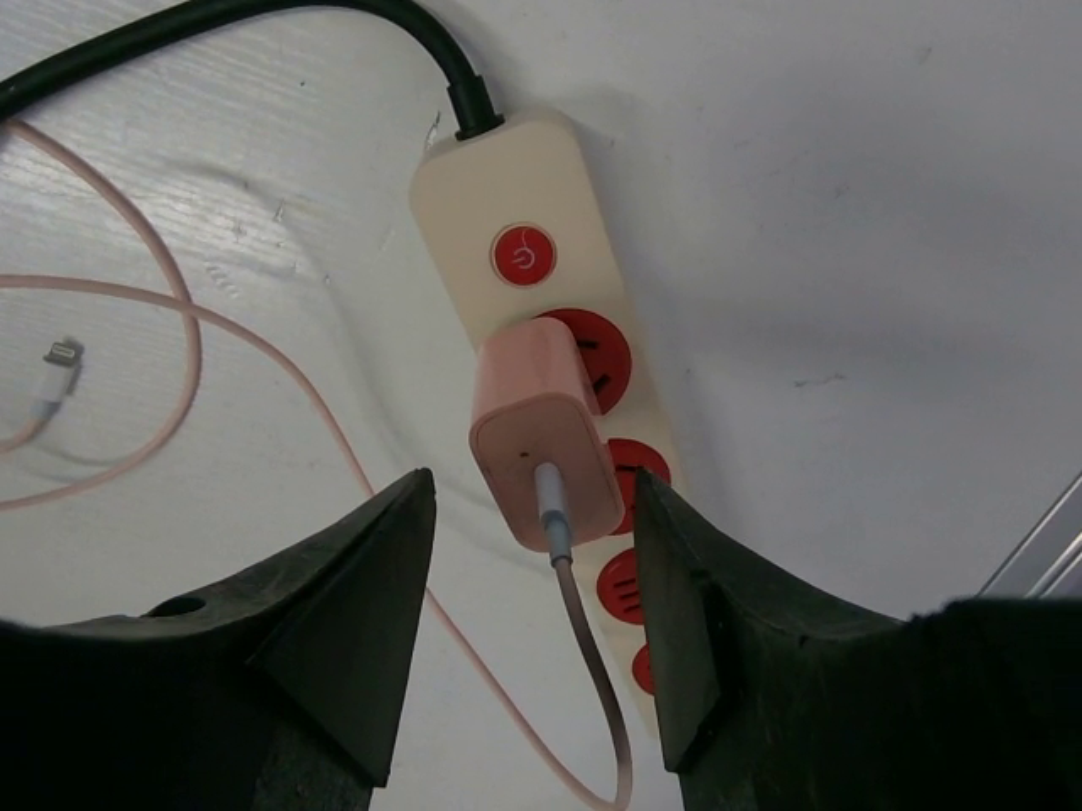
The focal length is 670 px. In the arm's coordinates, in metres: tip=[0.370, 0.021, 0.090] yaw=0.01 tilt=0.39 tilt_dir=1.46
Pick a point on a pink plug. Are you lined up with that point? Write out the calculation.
Pink plug: pixel (535, 404)
Where the gripper would land: (530, 484)
Offset right in the image ≈ 0.002 m
Offset up in the image ≈ 0.019 m
Image right, in the arm's axes = (cos(yaw), sin(yaw)) = (cos(0.01), sin(0.01)) = (1.000, 0.010)
Image up, in the arm's axes = (-sin(yaw), cos(yaw)) = (-0.010, 1.000)
Move = offset right * image right + offset up * image up = 0.002 * (1.000, 0.010) + 0.019 * (-0.010, 1.000) = (0.002, 0.019) m
Target = tip + move = (0.370, 0.021) + (0.002, 0.019) = (0.372, 0.040) m
Distance to move = sqrt(0.002^2 + 0.019^2) = 0.019 m
Lined up (within 0.02 m)? 0.019 < 0.02, so yes
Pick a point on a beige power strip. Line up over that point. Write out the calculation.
Beige power strip: pixel (504, 201)
Where the gripper would land: (530, 484)
Offset right in the image ≈ -0.004 m
Offset up in the image ≈ 0.053 m
Image right, in the arm's axes = (cos(yaw), sin(yaw)) = (cos(0.01), sin(0.01)) = (1.000, 0.010)
Image up, in the arm's axes = (-sin(yaw), cos(yaw)) = (-0.010, 1.000)
Move = offset right * image right + offset up * image up = -0.004 * (1.000, 0.010) + 0.053 * (-0.010, 1.000) = (-0.005, 0.053) m
Target = tip + move = (0.370, 0.021) + (-0.005, 0.053) = (0.365, 0.074) m
Distance to move = sqrt((-0.005)^2 + 0.053^2) = 0.053 m
Lined up before moving (within 0.02 m)? 0.053 >= 0.02, so no
